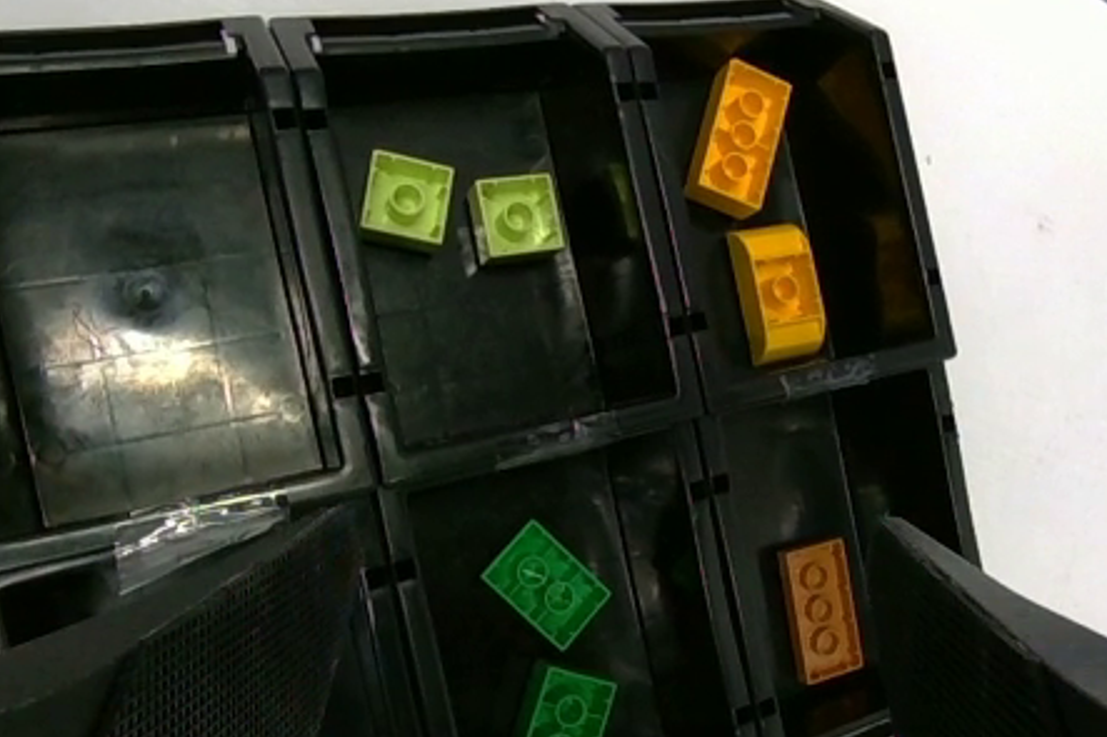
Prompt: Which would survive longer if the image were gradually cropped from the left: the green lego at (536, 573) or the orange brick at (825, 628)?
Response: the orange brick

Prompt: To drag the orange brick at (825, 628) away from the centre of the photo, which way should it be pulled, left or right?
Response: right

